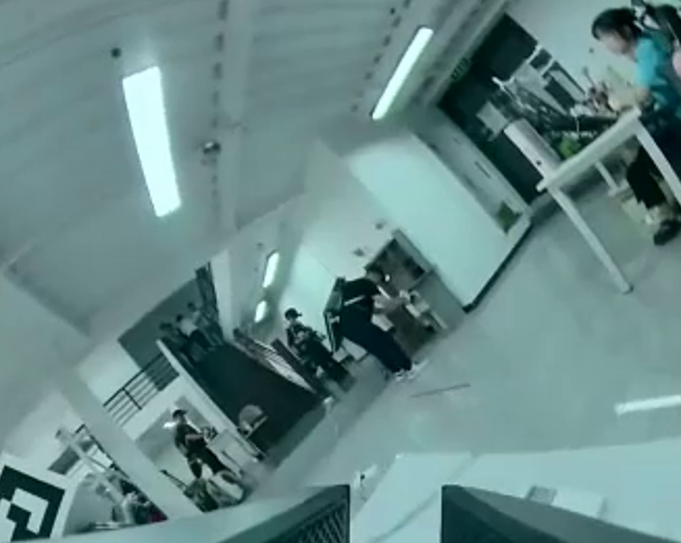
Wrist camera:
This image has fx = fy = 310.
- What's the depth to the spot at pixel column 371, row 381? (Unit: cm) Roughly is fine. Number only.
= 366
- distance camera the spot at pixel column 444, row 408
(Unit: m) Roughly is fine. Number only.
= 1.98
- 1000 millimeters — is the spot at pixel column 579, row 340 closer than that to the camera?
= No
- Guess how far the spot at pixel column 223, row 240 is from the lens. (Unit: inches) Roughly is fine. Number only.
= 157
